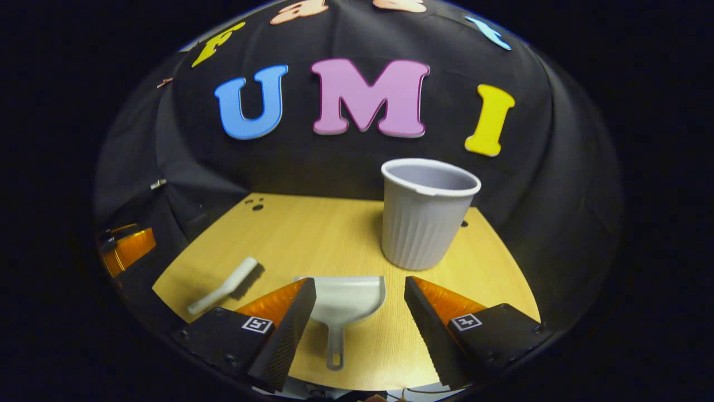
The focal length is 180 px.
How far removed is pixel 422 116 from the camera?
0.462m

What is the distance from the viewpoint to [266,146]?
55.4 centimetres

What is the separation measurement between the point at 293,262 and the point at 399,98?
63.1 cm

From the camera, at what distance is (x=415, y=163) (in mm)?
441

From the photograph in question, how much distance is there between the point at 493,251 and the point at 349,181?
0.593 m

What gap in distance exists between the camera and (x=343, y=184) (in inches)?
25.77

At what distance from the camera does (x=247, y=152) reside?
0.566 metres

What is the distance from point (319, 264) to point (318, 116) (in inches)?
19.76

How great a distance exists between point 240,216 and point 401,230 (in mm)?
647

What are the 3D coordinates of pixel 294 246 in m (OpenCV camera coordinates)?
(-0.200, 0.146, 0.522)

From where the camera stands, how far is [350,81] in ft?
1.329

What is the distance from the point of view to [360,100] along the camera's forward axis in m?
0.446

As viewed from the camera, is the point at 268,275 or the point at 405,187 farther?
the point at 268,275

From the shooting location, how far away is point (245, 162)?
1.947 ft

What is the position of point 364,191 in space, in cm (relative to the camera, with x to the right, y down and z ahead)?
(2.5, -6.1, 66.8)

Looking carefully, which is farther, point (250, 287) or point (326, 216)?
point (326, 216)
